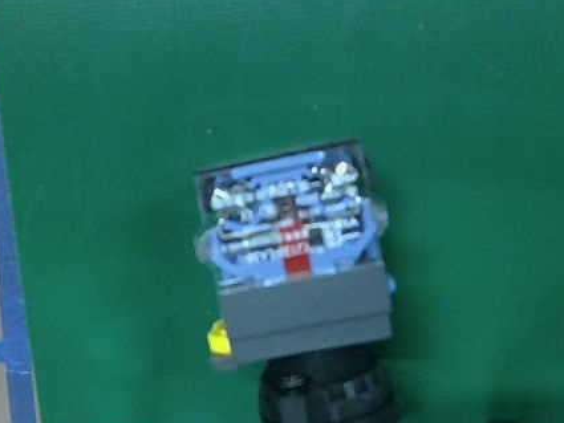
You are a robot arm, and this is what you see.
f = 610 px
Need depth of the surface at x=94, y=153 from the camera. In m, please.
about 0.140 meters
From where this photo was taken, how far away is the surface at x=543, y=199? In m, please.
about 0.135 meters
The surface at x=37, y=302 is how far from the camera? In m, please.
about 0.145 meters
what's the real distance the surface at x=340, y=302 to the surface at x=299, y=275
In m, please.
about 0.010 meters
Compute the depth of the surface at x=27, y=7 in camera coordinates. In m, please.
about 0.136 meters
